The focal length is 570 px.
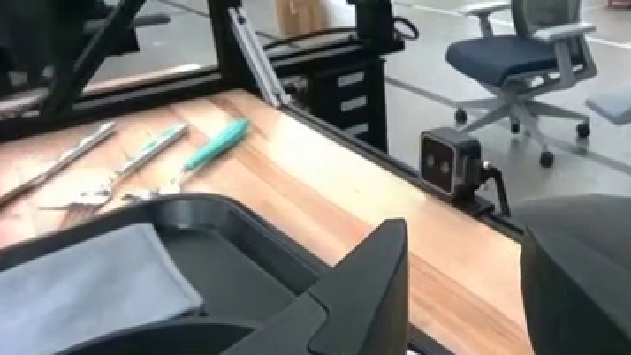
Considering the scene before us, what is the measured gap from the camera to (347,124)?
38.19 inches

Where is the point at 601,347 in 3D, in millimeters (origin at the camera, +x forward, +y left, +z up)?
(66, -35, -21)

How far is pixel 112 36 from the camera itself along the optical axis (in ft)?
2.610

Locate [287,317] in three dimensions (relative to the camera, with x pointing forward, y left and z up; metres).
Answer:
(0.071, 0.003, -0.017)

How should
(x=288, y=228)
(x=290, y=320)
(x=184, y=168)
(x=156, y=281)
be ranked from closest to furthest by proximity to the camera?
(x=290, y=320)
(x=156, y=281)
(x=288, y=228)
(x=184, y=168)

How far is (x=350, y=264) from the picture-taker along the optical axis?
8.6 centimetres

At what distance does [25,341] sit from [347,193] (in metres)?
0.266

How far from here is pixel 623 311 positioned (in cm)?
6.6

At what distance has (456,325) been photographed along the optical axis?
34.4 cm

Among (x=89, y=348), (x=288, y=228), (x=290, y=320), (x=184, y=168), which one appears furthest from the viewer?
(x=184, y=168)

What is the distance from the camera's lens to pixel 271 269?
1.391ft

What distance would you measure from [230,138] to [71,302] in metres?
0.309

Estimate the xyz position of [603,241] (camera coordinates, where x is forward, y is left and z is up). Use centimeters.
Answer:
(60.4, -32.3, -7.3)

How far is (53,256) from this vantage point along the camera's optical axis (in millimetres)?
446

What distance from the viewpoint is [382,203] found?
1.631 feet

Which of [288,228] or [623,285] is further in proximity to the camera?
[288,228]

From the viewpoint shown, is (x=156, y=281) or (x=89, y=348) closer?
(x=89, y=348)

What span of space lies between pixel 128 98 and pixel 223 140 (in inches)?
9.16

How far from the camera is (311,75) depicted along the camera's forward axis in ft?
3.005

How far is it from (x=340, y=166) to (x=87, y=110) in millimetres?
397

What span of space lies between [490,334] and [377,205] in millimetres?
187

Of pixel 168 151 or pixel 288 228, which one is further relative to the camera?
pixel 168 151

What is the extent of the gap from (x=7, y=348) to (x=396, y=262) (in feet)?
1.116
